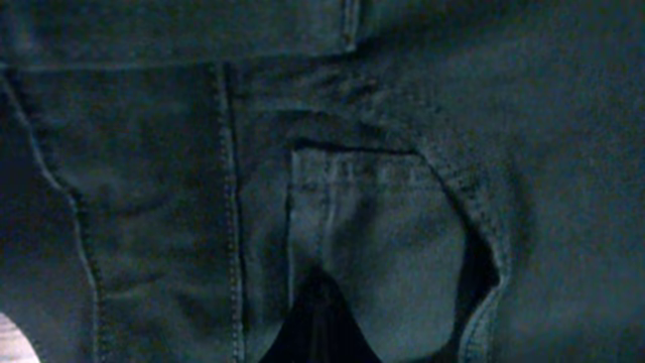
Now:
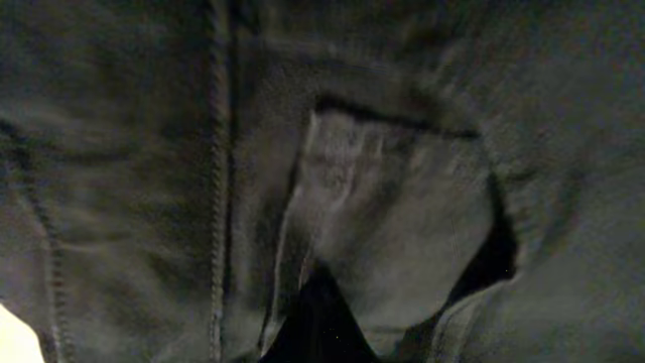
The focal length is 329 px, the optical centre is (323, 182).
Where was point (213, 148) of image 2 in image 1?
moved
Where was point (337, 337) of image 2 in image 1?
on the gripper
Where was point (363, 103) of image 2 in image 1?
moved
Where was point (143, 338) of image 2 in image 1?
out of view
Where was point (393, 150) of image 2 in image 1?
moved
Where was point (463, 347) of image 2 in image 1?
out of view
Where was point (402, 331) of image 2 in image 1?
out of view
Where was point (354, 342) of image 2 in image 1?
on the gripper
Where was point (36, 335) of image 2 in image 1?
out of view
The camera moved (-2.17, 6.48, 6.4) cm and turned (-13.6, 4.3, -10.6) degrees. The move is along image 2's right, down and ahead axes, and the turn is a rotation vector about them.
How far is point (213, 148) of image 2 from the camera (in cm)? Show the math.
Match in image 1: it moved, so can't triangulate
Depth ≈ 8.1 cm
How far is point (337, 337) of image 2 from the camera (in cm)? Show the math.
Match in image 1: it moves with the camera, so can't triangulate
Depth ≈ 6.3 cm
